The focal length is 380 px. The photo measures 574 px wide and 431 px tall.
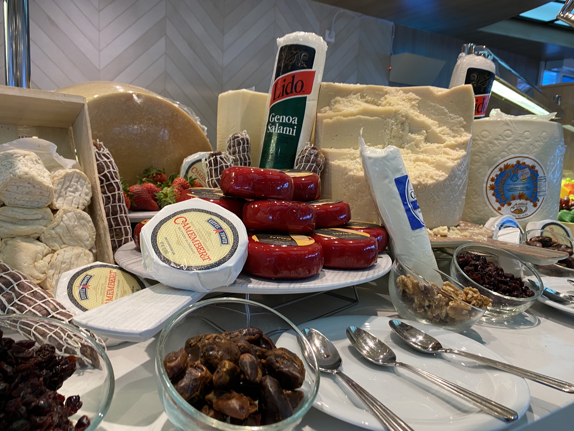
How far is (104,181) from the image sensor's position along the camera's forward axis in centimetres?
90

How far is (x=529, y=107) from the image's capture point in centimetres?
194

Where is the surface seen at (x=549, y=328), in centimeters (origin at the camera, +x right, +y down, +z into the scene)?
(57, 25, 84)

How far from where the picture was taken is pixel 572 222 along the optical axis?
1.52m

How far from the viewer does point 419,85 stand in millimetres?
4336

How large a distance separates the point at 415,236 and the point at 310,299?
29 centimetres

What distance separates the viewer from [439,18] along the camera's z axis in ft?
11.6

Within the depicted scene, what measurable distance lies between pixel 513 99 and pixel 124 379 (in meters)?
2.06

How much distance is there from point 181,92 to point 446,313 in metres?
2.62

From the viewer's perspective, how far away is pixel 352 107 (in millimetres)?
1206

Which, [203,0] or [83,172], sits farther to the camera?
[203,0]

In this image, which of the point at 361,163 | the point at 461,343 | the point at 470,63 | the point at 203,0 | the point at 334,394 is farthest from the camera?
the point at 203,0

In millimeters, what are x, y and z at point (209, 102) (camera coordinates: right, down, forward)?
(-608, -878, 2990)

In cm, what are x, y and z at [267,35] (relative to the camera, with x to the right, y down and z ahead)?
(-16, -150, 320)

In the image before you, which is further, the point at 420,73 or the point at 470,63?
the point at 420,73

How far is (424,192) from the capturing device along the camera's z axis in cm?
111

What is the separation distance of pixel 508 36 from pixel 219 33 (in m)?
2.99

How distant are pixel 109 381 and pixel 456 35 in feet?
15.3

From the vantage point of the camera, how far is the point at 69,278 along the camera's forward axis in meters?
0.69

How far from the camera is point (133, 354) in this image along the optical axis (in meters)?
0.62

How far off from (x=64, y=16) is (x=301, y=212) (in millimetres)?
2384

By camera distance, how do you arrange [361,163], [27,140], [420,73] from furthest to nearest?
[420,73] > [361,163] > [27,140]

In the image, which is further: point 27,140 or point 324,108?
point 324,108
